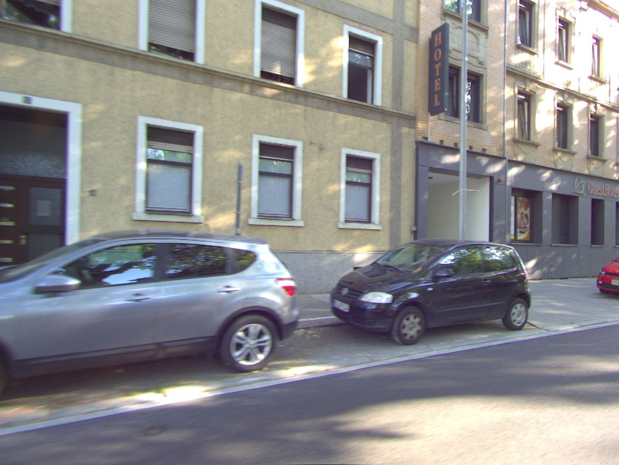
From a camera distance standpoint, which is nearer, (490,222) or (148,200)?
(148,200)

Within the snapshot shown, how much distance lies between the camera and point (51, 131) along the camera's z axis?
332 inches

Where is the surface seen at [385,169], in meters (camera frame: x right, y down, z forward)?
(2.24, -1.76, 11.09)

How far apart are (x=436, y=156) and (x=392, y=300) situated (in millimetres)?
7562

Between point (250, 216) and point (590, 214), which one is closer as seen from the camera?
point (250, 216)

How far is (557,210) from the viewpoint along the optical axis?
15.6 meters

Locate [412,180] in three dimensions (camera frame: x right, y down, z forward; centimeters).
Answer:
(317, -153, 1156)

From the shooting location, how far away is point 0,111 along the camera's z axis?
7914 mm

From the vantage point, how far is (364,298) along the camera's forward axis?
18.8 feet

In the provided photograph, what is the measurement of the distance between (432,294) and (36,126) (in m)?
8.65

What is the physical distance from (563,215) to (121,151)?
54.7 feet

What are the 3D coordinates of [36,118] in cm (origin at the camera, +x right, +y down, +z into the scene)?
(-567, -227, 827)

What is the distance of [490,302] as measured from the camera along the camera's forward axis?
630 cm

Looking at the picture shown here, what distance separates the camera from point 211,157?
8.91 m

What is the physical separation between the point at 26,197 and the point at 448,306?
28.0ft

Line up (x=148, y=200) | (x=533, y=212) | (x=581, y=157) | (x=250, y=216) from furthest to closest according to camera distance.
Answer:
(x=581, y=157), (x=533, y=212), (x=250, y=216), (x=148, y=200)

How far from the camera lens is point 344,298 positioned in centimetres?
620

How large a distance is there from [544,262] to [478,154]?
5.38m

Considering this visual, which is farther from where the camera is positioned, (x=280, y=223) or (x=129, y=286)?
(x=280, y=223)

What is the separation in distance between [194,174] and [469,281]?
6.19m

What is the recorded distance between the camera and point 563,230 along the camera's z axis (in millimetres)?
15722

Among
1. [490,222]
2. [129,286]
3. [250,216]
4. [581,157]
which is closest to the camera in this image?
[129,286]

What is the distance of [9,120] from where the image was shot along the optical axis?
812 centimetres
